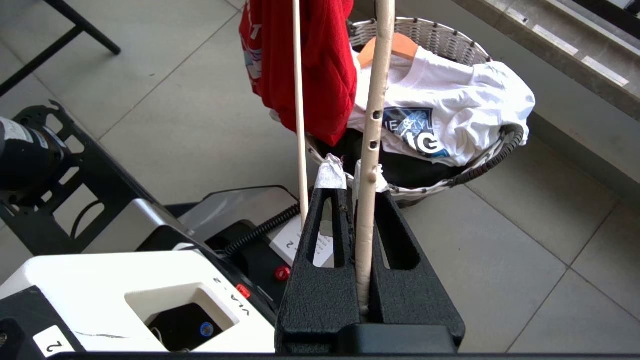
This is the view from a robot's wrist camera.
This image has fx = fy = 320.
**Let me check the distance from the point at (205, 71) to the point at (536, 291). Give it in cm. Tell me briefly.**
Taking depth into account, the point at (205, 71) and the point at (536, 291) are 110.5cm apart.

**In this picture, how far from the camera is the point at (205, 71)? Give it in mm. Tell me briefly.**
The range from the camera to the point at (205, 71) is 1007mm.

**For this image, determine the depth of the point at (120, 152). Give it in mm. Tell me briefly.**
The point at (120, 152) is at a depth of 968mm.

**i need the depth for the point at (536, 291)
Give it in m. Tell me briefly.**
The point at (536, 291) is at a depth of 0.795m.

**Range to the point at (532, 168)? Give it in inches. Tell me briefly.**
In camera coordinates, the point at (532, 168) has a depth of 34.2in.

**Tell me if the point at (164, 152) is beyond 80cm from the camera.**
yes

